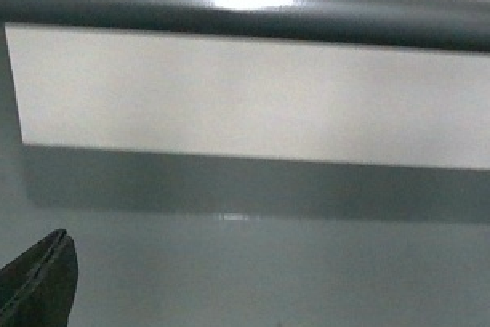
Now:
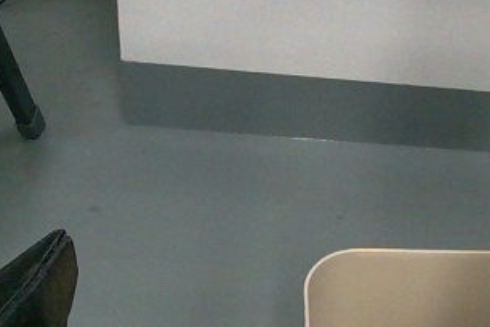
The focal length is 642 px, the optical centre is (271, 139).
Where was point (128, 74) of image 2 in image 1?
[32, 157]
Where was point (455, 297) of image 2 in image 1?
out of view
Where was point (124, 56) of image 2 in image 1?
[26, 138]
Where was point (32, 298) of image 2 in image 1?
on the gripper
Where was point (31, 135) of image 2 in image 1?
out of view
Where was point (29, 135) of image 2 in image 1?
out of view
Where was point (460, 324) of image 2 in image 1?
out of view
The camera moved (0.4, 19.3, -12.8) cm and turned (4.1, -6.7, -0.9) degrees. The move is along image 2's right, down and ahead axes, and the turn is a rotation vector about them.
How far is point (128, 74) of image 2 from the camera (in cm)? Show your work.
Match in image 1: (32, 157)
Lens distortion: small
With the camera's turn undone = (32, 157) rotated by (-4.1, 6.7, 0.9) degrees = (113, 199)
Parallax in y = 199 − 74 = 125 px
Pixels from centre = 199 − 139 = 60 px
Depth = (focal length × move down − pixels from centre × move ahead) ÷ parallax = (642 × 19.3 − 60 × (-12.8)) ÷ 125 = (12390.6 − (-768)) ÷ 125 = 13158.6 ÷ 125 = 105.3 cm
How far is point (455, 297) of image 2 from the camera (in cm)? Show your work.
Match in image 1: out of view, so can't triangulate
Estimated depth ≈ 59.6 cm
